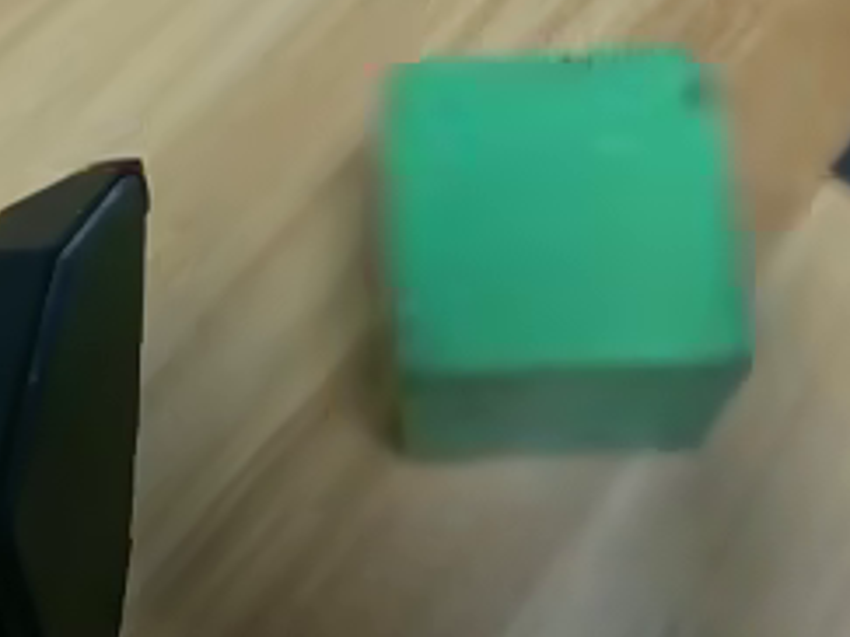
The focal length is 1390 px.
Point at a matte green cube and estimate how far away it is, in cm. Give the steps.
Pixel: (568, 257)
Opposite edges: (556, 57), (579, 448)
Size in the image = √((579 - 556)² + (448 - 57)²) = 392 px
Physical size ≈ 5.1 cm
Depth = focal length × physical size / size in the image = 1390 × 5.1 / 392 = 18.1 cm
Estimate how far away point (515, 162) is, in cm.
17.2
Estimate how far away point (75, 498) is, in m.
0.10
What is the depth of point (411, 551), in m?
0.18
